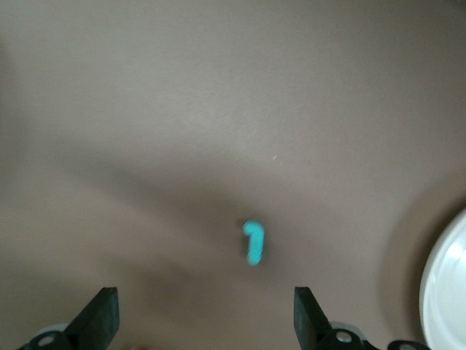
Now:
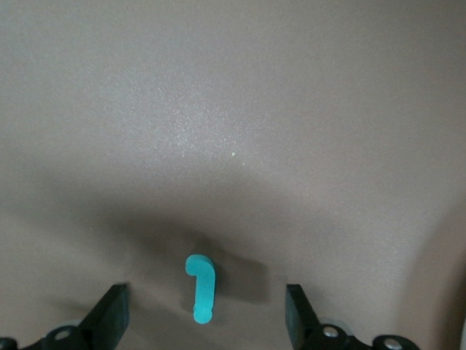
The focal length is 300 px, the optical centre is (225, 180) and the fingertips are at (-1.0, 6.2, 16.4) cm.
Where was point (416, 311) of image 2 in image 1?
[394, 258]
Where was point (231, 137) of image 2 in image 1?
[273, 146]
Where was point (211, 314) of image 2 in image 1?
[259, 258]
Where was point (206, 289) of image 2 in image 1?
[257, 243]
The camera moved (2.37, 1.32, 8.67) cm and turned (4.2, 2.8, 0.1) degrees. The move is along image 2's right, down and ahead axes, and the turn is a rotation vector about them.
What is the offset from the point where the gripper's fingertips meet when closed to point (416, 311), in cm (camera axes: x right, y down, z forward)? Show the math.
Same point in image 1: (394, 258)
Lens distortion: small
Without the rotation = (394, 258) rotated by (-4.2, -2.8, -0.1) degrees = (379, 279)
Shift in x = 379 - 416 = -37 px
Pixels from centre = 379 - 225 = 154 px
Depth = (focal length * move right - pixels from centre * move ahead) / shift = (300 * 2.37 - 154 * 8.67) / (-37) = (711 - 1335.18) / (-37) = -624.18 / (-37) = 16.9 cm
Right of the camera: about 10.9 cm
Down from the camera: about 7.5 cm
Offset = (right, down, depth) - fingertips = (10.9, 7.5, 16.9) - (-1.0, 6.2, 16.4) = (11.9, 1.3, 0.5) cm
Would the fingertips close on that exact spot? no
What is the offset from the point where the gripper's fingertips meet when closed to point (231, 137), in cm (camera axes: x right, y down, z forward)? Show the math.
Same point in image 1: (273, 146)
Lens distortion: small
Without the rotation = (273, 146) rotated by (-4.2, -2.8, -0.1) degrees = (258, 168)
Shift in y = 168 - 137 = 31 px
Pixels from centre = 168 - 180 = -12 px
Depth = (focal length * move down - pixels from centre * move ahead) / shift = (300 * 1.32 - (-12) * 8.67) / 31 = (396 - (-104.04)) / 31 = 500.04 / 31 = 16.1 cm
Right of the camera = (x - centre x) * depth / focal length = (231 - 225) * 16.1 / 300 = 0.3 cm
Down from the camera = (y - centre y) * depth / focal length = (137 - 180) * 16.1 / 300 = -2.3 cm
Offset = (right, down, depth) - fingertips = (0.3, -2.3, 16.1) - (-1.0, 6.2, 16.4) = (1.3, -8.5, -0.3) cm
Would the fingertips close on that exact spot? no
